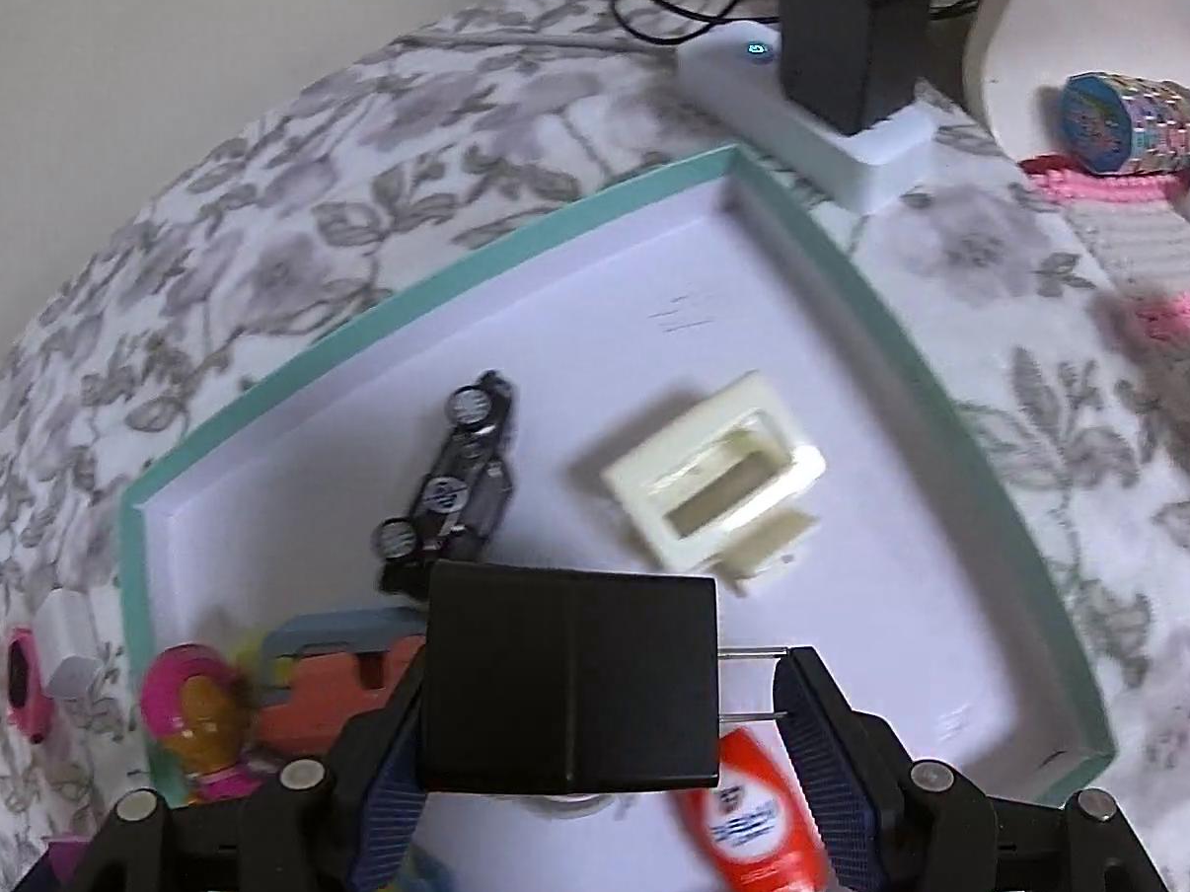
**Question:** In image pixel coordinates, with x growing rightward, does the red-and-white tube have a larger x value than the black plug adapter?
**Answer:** yes

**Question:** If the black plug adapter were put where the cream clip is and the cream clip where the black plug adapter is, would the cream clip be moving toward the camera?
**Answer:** yes

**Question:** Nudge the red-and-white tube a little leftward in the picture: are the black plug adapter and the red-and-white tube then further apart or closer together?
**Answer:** closer together

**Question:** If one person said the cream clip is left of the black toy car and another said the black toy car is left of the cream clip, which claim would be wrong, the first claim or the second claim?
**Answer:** the first claim

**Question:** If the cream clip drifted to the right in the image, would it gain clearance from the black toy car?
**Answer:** yes

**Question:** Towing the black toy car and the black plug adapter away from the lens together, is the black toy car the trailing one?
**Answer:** no

